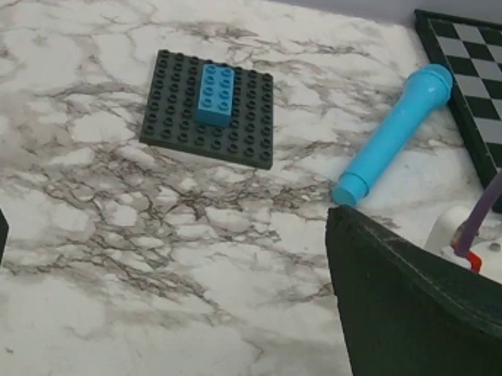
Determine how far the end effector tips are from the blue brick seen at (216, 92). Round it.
Approximately 41 centimeters.
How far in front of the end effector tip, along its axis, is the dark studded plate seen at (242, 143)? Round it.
Approximately 27 centimeters.
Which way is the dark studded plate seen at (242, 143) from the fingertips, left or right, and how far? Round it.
Right by 6 centimeters.
